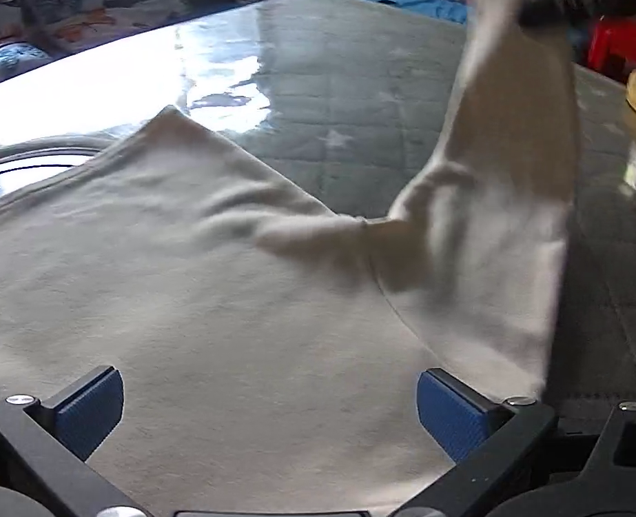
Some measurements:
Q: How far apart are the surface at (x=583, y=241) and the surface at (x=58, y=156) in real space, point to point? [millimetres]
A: Around 364 mm
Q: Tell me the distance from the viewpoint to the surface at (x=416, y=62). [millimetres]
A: Around 480 mm
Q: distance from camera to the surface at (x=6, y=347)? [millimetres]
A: Around 205 mm
